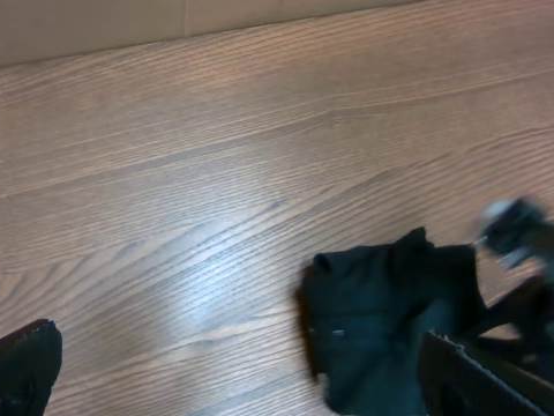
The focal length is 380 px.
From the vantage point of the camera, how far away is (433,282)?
44.3 centimetres

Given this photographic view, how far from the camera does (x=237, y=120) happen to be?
0.49 m

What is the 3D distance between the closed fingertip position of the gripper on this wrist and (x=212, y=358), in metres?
0.34

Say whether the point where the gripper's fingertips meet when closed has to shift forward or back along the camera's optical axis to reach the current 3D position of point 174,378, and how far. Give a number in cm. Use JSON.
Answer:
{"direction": "forward", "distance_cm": 29.2}

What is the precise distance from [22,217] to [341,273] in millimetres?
361

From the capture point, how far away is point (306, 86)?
532 millimetres

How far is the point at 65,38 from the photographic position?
42.2cm

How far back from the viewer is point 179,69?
48.7 cm

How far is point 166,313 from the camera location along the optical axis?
0.40m

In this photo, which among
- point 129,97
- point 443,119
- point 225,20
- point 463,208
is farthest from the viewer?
point 443,119

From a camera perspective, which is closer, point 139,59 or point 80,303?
point 80,303

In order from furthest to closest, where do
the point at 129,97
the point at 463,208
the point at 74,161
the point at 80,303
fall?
the point at 463,208 → the point at 129,97 → the point at 74,161 → the point at 80,303

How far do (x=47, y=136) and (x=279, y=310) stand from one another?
0.34 meters

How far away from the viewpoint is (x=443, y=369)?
0.09m

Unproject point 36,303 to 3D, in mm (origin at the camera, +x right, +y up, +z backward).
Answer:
(-252, -100, -369)

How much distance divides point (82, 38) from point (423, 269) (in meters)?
0.49

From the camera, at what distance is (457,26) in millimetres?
643

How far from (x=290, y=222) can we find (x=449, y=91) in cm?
34.0

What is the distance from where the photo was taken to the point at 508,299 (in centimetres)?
29.5

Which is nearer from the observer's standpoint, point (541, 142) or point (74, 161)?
point (74, 161)

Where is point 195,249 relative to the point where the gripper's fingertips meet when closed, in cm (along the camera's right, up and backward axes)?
(-8.5, -1.4, -33.5)

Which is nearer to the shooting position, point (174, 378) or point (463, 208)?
point (174, 378)

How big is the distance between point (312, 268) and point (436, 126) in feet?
0.96

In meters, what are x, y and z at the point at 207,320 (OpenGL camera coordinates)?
(-0.078, -0.125, -0.411)

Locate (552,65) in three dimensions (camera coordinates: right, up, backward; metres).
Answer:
(0.461, 0.240, -0.673)

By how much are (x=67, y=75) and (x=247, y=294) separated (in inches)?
13.75

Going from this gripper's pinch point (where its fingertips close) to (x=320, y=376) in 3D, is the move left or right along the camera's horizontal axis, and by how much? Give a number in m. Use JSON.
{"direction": "right", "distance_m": 0.058}
